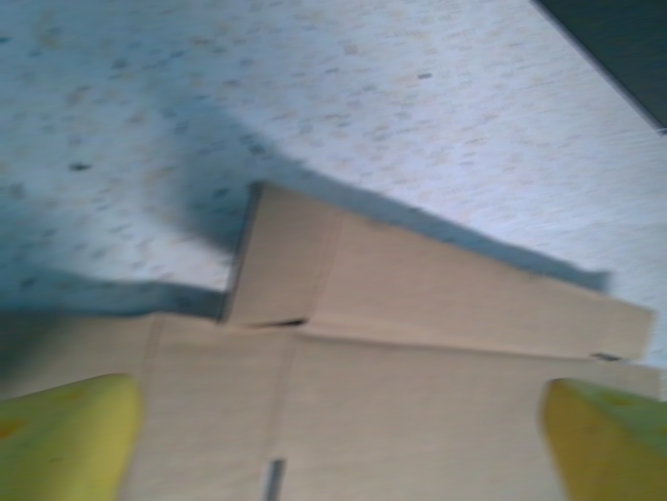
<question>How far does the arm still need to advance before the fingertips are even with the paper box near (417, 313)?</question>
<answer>94 mm in the pointing direction.</answer>
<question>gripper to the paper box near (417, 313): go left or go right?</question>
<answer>Looks like right.</answer>
